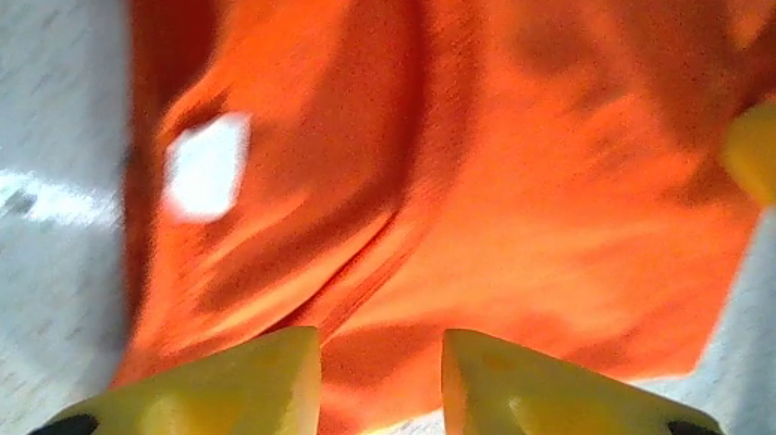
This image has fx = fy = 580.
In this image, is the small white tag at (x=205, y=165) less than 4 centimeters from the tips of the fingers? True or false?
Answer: false
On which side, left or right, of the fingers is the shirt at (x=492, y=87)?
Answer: right
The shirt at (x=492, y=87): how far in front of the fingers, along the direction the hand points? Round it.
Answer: 8 centimeters
